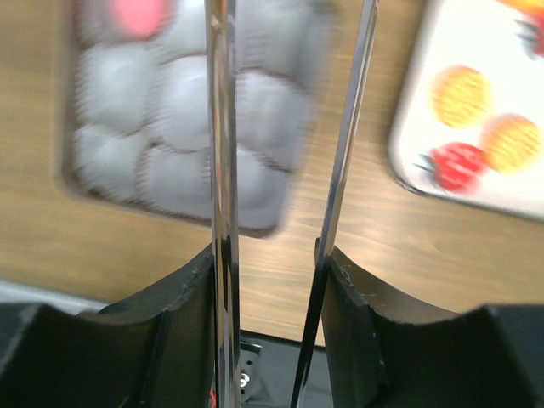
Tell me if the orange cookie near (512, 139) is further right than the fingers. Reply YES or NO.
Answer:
YES.
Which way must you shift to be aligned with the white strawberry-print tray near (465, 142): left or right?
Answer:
Right.
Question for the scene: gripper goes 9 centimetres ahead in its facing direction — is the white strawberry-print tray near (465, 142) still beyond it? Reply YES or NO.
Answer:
YES.
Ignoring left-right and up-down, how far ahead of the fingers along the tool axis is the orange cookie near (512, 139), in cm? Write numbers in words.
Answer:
Fourteen centimetres.
